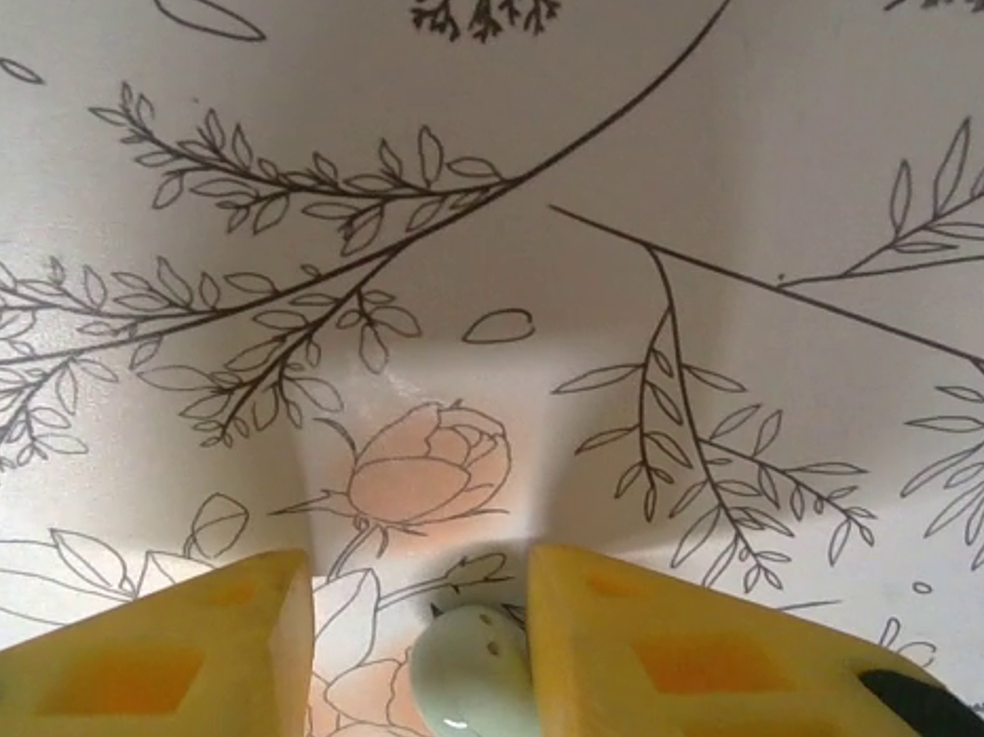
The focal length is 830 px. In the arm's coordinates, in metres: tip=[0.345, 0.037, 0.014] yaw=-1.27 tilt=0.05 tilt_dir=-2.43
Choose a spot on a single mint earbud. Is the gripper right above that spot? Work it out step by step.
Single mint earbud: at (474, 689)
Spot straight below the gripper: (420, 561)
Gap right in the picture ~ 0.006 m
Gap up in the picture ~ -0.012 m
Picture right, in the arm's axes = (cos(yaw), sin(yaw)) = (cos(-1.27), sin(-1.27)) = (0.296, -0.955)
Picture up, in the arm's axes = (-sin(yaw), cos(yaw)) = (0.955, 0.296)
Move = gap right * picture right + gap up * picture up = 0.006 * (0.296, -0.955) + (-0.012) * (0.955, 0.296) = (-0.010, -0.009) m
Goal = tip + move = (0.345, 0.037) + (-0.010, -0.009) = (0.335, 0.028) m
Length of the move = sqrt((-0.010)**2 + (-0.009)**2) = 0.013 m
Lined up (within 0.02 m)? 0.013 < 0.02, so yes
